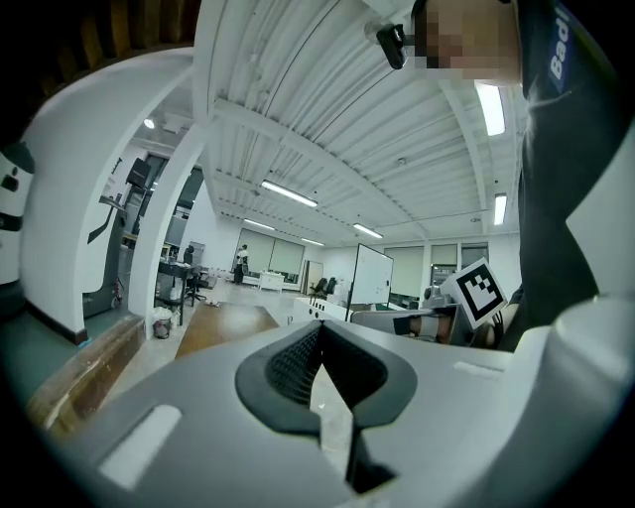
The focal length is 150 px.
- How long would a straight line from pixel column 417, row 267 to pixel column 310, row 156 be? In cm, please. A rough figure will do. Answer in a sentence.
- A string stretched from pixel column 417, row 267 to pixel column 310, row 156 would measure 427 cm.
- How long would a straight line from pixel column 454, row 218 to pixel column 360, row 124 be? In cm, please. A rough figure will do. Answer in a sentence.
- A string stretched from pixel column 454, row 218 to pixel column 360, row 124 would measure 291 cm.
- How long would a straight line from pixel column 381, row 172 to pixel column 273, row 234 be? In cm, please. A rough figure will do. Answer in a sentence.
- A string stretched from pixel column 381, row 172 to pixel column 273, row 234 would measure 424 cm.
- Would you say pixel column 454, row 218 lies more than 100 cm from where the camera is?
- Yes.
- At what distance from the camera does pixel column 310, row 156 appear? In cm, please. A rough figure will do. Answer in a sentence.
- The range from the camera to pixel column 310, row 156 is 186 cm.
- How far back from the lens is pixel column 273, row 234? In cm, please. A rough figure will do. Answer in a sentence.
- The distance between the lens and pixel column 273, row 234 is 534 cm.
